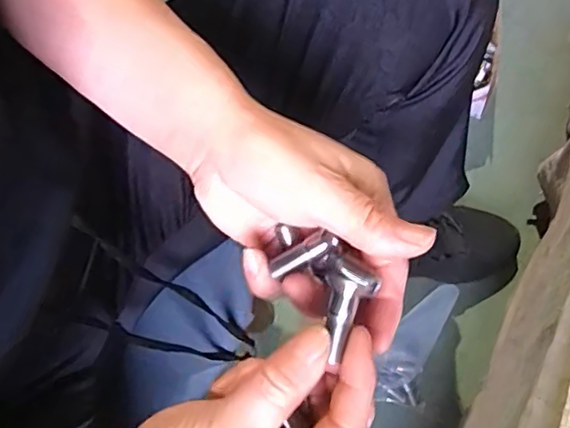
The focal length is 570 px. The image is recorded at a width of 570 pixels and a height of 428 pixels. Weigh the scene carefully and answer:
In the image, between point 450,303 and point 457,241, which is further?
point 457,241

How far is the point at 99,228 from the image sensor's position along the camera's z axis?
1.231 feet

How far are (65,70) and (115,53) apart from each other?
39 millimetres

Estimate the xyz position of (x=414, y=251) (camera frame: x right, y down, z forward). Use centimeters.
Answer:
(5.2, 1.5, 22.3)

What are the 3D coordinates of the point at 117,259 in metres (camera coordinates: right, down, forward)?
(-0.106, 0.030, 0.391)

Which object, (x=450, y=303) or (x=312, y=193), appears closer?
(x=312, y=193)

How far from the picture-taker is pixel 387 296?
25.4cm

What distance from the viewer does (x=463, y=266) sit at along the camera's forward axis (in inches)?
24.46

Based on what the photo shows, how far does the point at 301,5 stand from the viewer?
0.365 meters

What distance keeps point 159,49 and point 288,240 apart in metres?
0.104

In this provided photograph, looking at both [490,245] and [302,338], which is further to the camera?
[490,245]

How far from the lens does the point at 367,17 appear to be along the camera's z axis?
0.355 m

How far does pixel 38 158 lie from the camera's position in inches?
12.72

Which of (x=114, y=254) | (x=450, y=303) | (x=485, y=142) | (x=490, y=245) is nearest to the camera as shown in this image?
(x=114, y=254)

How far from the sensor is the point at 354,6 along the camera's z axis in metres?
0.354

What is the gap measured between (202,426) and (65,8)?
0.200 meters

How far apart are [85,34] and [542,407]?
345 millimetres

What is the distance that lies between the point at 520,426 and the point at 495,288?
33.3cm

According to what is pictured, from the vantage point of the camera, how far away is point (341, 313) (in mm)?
230

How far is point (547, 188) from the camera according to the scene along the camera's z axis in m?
0.639

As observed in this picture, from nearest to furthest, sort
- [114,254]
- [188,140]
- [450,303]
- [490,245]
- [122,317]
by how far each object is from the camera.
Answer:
1. [188,140]
2. [114,254]
3. [122,317]
4. [450,303]
5. [490,245]

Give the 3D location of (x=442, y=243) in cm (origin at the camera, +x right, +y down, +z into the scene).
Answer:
(17.7, 3.3, 62.7)
